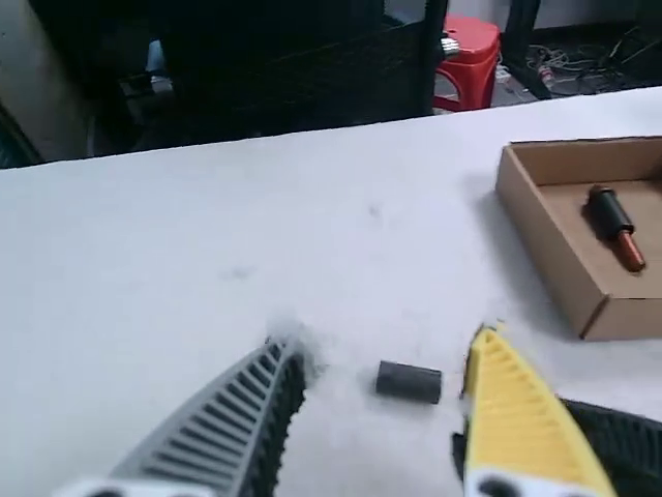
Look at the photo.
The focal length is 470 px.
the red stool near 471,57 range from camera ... 137.0 cm
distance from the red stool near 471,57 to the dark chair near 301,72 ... 81.8 cm
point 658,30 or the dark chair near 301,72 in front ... the dark chair near 301,72
